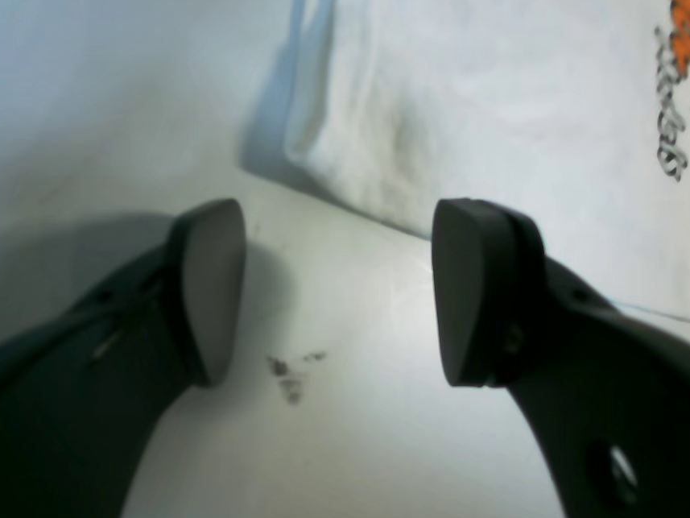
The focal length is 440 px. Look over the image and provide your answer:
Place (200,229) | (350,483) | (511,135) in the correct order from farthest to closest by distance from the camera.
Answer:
(511,135)
(350,483)
(200,229)

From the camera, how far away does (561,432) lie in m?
0.078

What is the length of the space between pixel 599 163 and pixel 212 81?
18.8cm

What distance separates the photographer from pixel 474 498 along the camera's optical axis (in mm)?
150

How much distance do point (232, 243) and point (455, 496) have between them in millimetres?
113

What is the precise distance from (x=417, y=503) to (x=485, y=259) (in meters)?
0.096

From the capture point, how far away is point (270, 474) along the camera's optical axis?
4.72 inches

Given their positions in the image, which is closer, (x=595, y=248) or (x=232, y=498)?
(x=232, y=498)

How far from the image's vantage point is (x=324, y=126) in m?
0.140

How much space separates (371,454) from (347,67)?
127 mm

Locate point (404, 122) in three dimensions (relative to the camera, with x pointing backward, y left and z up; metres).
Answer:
(-0.159, -0.022, 0.050)

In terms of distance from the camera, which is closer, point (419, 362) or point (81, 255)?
point (81, 255)

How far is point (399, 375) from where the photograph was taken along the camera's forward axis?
0.143 m

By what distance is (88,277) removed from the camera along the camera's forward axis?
0.352 ft

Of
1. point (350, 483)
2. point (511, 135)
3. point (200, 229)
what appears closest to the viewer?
point (200, 229)

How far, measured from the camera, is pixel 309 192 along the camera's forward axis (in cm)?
13.8

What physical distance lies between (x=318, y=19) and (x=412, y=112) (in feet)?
0.150

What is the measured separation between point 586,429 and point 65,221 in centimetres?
12.0

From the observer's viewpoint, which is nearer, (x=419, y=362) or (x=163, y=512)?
(x=163, y=512)

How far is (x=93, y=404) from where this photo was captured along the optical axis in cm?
7.0

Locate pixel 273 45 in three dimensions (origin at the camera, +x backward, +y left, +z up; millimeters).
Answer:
(-140, 23, 69)

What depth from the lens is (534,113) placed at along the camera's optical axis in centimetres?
19.7

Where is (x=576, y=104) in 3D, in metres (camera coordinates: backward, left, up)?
(-0.214, -0.115, 0.077)
